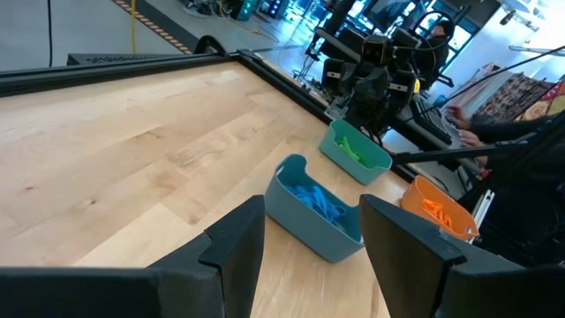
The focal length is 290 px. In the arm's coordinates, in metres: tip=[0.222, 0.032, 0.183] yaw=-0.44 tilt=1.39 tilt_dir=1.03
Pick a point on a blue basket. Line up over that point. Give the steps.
Blue basket: at (334, 242)
Where the gripper would land: below the image
Error right in the image ≈ 0.144 m
Error up in the image ≈ 0.168 m
Image right, in the arm's axes = (cos(yaw), sin(yaw)) = (cos(-0.44), sin(-0.44)) = (0.905, -0.426)
Image up, in the arm's axes = (-sin(yaw), cos(yaw)) = (0.426, 0.905)
Move = error right × image right + error up × image up = 0.144 × (0.905, -0.426) + 0.168 × (0.426, 0.905) = (0.202, 0.091) m
Target = tip + move = (0.222, 0.032) + (0.202, 0.091) = (0.424, 0.123) m
Length of the move = √(0.202² + 0.091²) = 0.222 m
Lined up already (within 0.02 m)? 0.222 ≥ 0.02, so no
